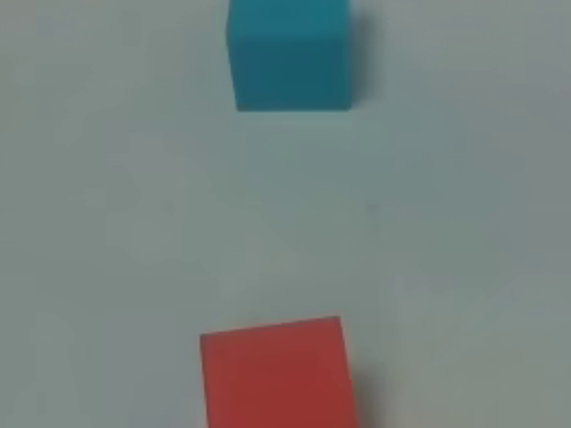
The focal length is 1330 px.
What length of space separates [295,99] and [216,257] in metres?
0.069

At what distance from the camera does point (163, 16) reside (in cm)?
51.5

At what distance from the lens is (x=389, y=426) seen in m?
0.399

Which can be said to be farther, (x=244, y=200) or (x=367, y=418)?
(x=244, y=200)

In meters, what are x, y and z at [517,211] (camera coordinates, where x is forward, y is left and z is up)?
(0.449, -0.077, 0.001)

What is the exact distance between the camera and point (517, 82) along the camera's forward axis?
48.6 cm

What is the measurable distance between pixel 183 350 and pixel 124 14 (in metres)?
0.157

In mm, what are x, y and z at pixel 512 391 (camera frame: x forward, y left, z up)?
(405, -69, -54)

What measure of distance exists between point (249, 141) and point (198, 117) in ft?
0.072

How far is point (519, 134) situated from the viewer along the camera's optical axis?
0.470 metres

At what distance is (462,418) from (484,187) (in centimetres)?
9.0

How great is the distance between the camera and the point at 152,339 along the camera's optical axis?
1.383ft

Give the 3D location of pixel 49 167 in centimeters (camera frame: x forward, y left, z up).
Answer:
(46.8, 8.3, 1.6)

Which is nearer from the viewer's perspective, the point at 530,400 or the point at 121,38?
the point at 530,400

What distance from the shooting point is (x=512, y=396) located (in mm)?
404

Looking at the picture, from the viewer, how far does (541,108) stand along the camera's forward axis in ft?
1.568

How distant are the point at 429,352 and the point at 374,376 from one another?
19 millimetres

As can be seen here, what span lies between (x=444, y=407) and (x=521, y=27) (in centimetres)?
16.7

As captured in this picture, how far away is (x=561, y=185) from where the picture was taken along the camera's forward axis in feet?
1.494

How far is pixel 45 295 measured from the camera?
1.423 ft
